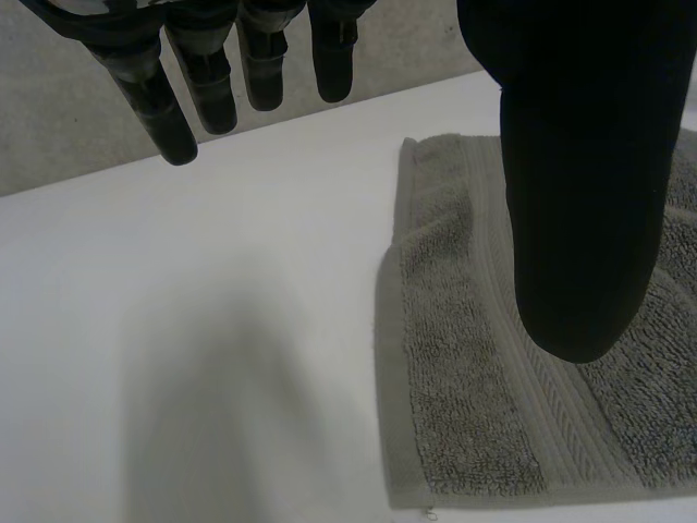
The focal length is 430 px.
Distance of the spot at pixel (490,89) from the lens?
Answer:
around 27.5 inches
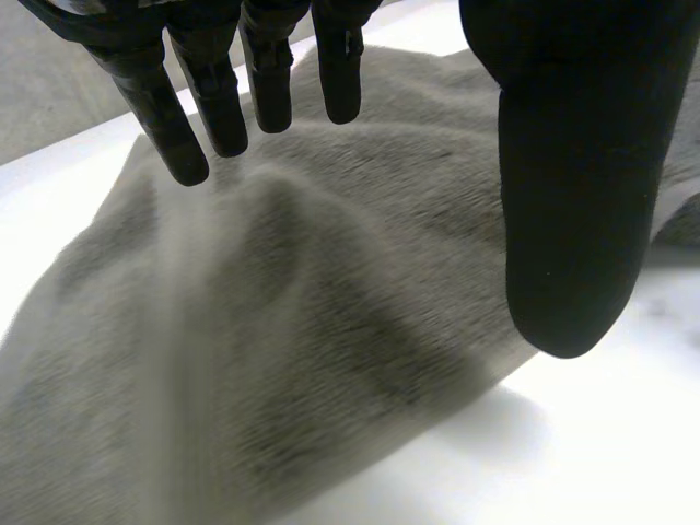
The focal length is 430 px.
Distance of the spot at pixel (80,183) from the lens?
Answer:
around 18.0 inches
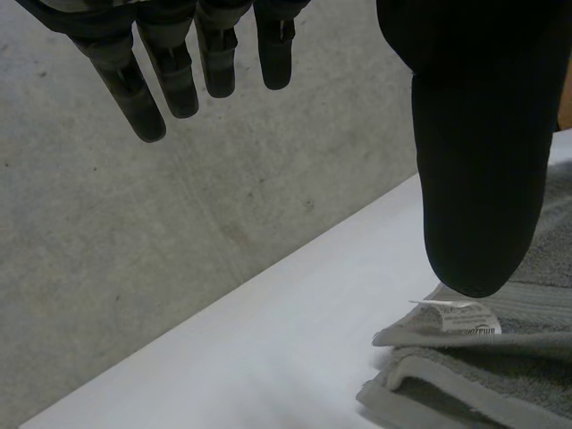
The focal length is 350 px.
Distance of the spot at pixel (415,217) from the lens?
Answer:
around 27.0 inches
